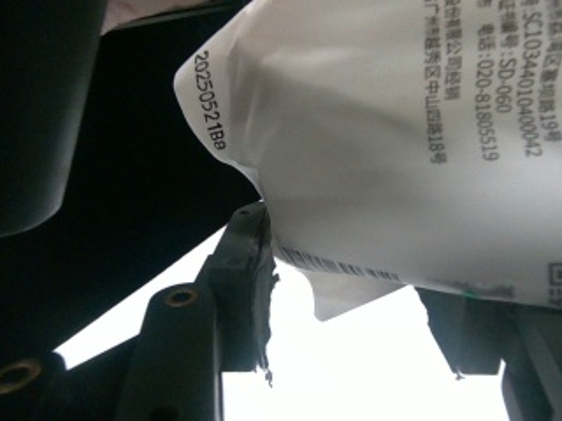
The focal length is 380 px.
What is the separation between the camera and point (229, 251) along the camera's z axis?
0.269 feet

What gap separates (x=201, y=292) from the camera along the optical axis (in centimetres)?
7.2

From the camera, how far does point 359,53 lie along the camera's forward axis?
0.230 ft

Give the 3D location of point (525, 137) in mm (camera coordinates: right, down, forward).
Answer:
(40, -12, 58)

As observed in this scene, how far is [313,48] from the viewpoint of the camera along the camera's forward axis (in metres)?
0.07

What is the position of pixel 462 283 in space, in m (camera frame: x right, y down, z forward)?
(0.033, 0.013, 0.068)

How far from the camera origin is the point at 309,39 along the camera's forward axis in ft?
0.25

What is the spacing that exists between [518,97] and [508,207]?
0.059ft

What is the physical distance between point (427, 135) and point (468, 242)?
2.0 cm

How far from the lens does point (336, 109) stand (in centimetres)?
7.2

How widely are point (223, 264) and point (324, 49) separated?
0.05 metres

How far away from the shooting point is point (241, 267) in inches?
2.98

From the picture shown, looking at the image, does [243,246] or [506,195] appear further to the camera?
[243,246]

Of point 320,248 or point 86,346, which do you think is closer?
point 320,248

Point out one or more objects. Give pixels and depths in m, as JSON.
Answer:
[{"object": "sachet", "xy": [466, 149], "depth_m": 0.062}]

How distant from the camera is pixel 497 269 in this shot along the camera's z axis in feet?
0.21

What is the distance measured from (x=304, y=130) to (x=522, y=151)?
40mm

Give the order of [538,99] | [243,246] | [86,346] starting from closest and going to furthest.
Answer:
[538,99] → [243,246] → [86,346]
